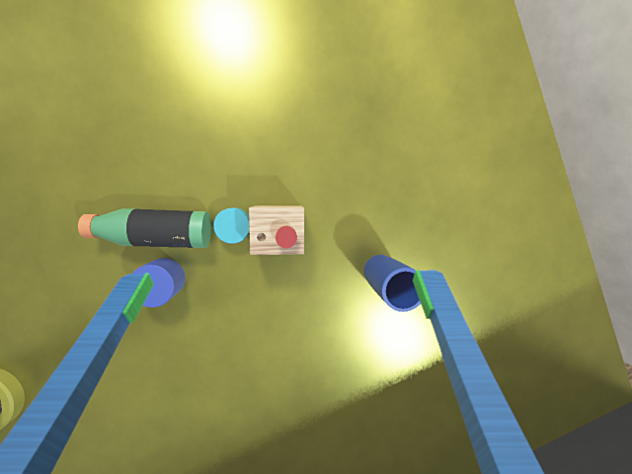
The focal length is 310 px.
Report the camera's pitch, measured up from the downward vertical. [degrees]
9
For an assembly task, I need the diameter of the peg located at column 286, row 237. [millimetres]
25
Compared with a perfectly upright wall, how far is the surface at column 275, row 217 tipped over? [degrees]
90
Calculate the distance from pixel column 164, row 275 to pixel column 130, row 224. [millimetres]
72
